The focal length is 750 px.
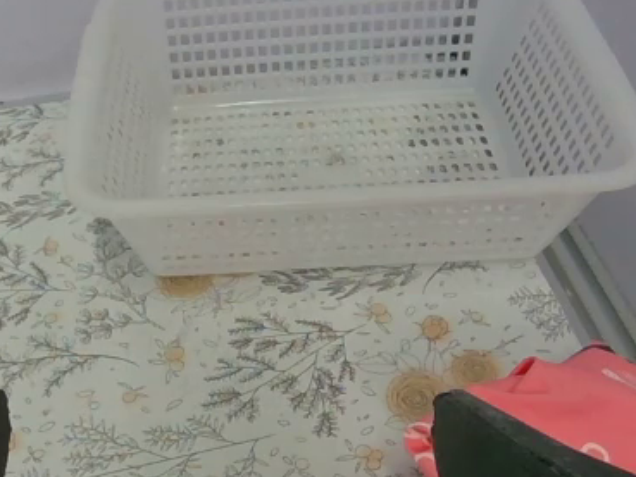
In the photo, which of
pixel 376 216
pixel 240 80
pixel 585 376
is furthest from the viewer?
pixel 240 80

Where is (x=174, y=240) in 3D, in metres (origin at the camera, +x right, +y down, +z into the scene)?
(-0.091, 0.001, 0.469)

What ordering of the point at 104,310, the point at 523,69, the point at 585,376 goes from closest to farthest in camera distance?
the point at 585,376 → the point at 104,310 → the point at 523,69

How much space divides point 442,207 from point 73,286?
0.26m

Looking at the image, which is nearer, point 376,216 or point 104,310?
point 376,216

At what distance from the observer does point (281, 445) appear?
434 millimetres

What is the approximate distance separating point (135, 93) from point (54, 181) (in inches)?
3.80

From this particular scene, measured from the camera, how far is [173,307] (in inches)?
19.77

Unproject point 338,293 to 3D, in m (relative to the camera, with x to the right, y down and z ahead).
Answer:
(0.013, 0.038, 0.516)

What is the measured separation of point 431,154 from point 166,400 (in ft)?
0.95

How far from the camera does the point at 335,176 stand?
0.59 meters

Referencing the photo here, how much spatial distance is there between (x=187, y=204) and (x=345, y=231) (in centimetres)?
10.4

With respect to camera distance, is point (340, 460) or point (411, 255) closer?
point (340, 460)

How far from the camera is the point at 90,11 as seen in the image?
2.132ft

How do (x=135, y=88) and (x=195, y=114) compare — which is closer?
(x=135, y=88)

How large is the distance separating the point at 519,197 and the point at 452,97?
23.2cm

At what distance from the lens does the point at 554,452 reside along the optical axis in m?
0.11

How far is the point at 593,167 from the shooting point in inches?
19.71

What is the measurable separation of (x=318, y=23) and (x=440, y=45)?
0.336 ft

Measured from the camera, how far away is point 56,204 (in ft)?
1.87

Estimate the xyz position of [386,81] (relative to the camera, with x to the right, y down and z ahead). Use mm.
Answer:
(55, -130, 659)

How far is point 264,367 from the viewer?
471 mm

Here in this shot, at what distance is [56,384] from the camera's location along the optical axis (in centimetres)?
45.6
